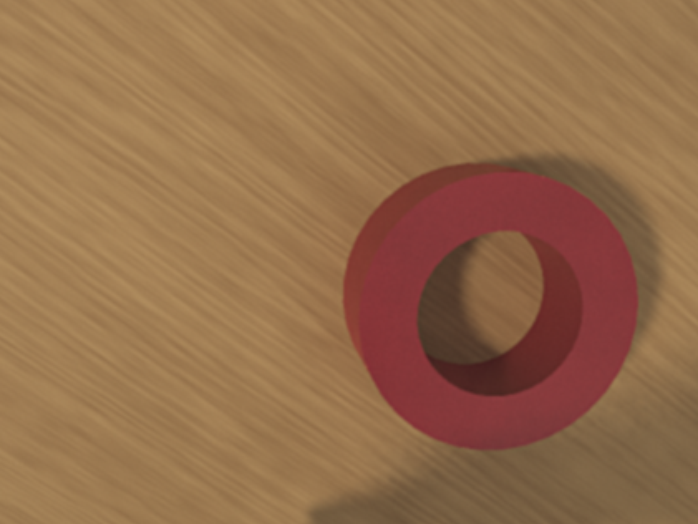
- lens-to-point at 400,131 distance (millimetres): 165
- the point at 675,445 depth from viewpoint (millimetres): 190
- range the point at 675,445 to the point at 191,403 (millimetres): 108
